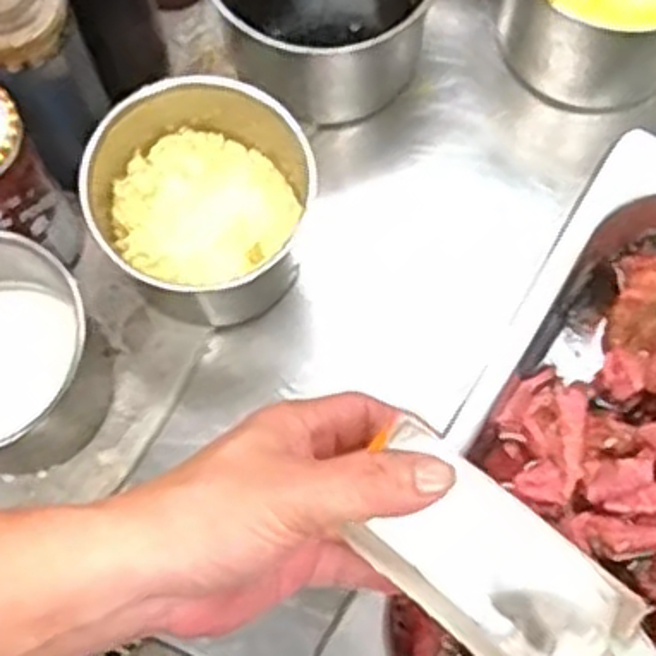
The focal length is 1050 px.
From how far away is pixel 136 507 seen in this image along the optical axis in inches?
14.95

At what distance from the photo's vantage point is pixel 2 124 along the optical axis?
529 millimetres

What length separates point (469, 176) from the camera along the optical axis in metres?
0.676

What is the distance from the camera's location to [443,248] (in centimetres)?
66.9

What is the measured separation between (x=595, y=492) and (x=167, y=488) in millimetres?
247

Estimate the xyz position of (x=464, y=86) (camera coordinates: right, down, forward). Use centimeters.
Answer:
(8.9, -15.6, 69.7)

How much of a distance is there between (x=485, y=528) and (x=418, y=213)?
0.280m

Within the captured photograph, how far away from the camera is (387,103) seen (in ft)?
2.242

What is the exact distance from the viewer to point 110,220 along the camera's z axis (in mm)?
610

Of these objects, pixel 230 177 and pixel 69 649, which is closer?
pixel 69 649

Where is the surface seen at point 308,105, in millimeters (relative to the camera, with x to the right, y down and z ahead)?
(-12, -136, 661)

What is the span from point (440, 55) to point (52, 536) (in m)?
0.472

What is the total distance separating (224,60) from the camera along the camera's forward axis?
0.674 metres

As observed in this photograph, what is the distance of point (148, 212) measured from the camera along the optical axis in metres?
0.613

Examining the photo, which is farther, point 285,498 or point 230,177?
point 230,177

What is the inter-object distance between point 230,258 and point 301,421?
223 millimetres

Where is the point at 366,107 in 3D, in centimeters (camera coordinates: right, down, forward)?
(2.5, -13.8, 67.5)

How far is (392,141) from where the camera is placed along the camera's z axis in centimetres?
69.0

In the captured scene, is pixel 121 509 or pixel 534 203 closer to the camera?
pixel 121 509

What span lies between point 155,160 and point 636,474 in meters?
0.324

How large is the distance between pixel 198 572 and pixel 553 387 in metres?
0.262
